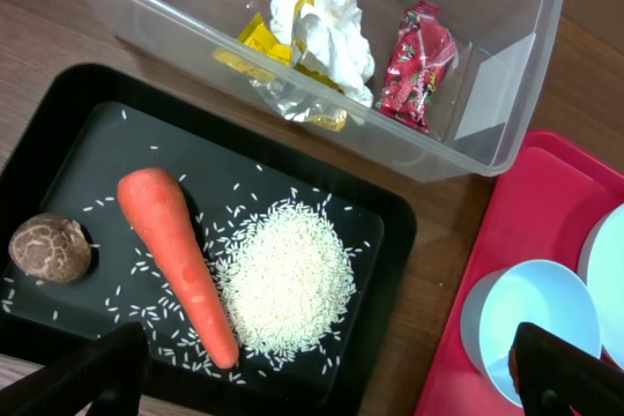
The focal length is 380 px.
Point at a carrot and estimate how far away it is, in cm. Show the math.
Location: (149, 191)
Edges: (134, 172), (235, 339)
Apparent span = sqrt((235 - 134)^2 + (339 - 172)^2) = 195 px
Real span ≈ 13.4 cm
Distance = focal length * real span / apparent span = 380 * 13.4 / 195 = 26.1 cm
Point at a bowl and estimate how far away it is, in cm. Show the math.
Location: (534, 292)
Edges: (471, 361), (585, 288)
Apparent span = sqrt((585 - 471)^2 + (361 - 288)^2) = 135 px
Real span ≈ 11.7 cm
Distance = focal length * real span / apparent span = 380 * 11.7 / 135 = 32.9 cm
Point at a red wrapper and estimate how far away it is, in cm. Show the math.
Location: (423, 53)
Edges: (392, 56), (444, 73)
Apparent span = sqrt((444 - 392)^2 + (73 - 56)^2) = 55 px
Real span ≈ 4.9 cm
Distance = focal length * real span / apparent span = 380 * 4.9 / 55 = 33.9 cm
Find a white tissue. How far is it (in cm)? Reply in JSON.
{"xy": [336, 57], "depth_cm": 28.6}
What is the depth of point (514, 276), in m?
0.340
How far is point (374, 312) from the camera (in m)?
0.293
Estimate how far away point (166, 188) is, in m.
0.252
